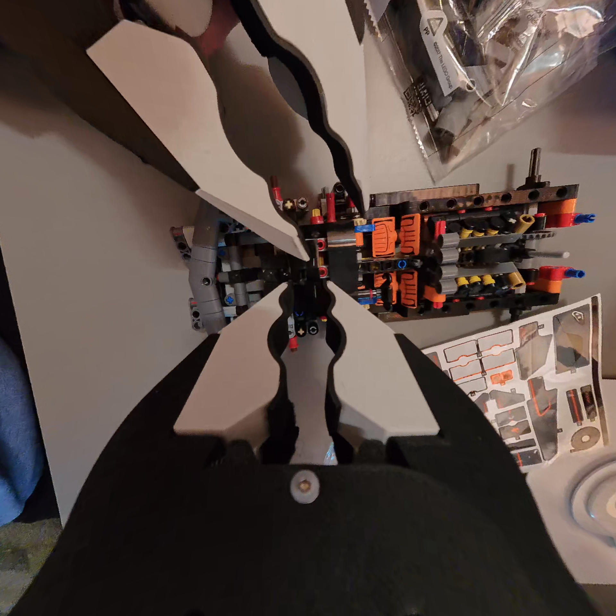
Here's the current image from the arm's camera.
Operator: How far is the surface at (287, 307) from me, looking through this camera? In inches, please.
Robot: 4.6 in
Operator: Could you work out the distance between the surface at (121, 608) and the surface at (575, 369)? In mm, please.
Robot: 285 mm
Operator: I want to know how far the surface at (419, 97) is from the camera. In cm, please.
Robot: 15.7 cm
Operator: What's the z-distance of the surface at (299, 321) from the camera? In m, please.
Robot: 0.170 m
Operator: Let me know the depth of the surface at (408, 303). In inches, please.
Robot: 6.6 in
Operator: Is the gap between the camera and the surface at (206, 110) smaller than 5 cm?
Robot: Nope
